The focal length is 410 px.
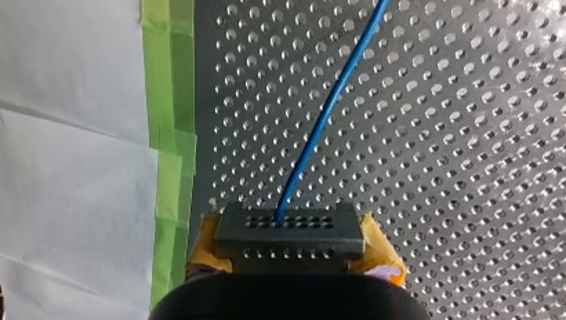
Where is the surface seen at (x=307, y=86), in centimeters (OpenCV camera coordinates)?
(2.1, -6.5, 36.9)

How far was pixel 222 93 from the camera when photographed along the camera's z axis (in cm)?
39.0

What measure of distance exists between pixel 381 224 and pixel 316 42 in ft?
0.604

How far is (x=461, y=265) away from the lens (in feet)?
1.322

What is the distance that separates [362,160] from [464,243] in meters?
0.128

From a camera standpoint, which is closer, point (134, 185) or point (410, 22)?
point (410, 22)

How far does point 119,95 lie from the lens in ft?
1.375

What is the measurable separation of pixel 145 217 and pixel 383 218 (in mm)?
264

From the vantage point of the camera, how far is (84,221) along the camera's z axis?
50.9 cm

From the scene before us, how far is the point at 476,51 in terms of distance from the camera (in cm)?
32.8

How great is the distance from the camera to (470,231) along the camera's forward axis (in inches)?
15.27

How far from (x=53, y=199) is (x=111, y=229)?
82 millimetres

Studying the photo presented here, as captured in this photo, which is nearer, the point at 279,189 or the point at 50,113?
the point at 279,189

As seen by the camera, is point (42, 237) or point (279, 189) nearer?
point (279, 189)

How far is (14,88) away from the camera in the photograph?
0.457 m

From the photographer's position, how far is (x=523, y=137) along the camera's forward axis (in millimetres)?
344

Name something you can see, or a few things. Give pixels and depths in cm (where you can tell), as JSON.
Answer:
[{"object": "green tape", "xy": [170, 97], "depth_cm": 40.5}, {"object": "connector", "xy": [290, 232]}, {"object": "desk", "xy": [472, 164], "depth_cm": 36.2}]

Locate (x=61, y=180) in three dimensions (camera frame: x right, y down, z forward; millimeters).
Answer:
(-260, 24, 489)
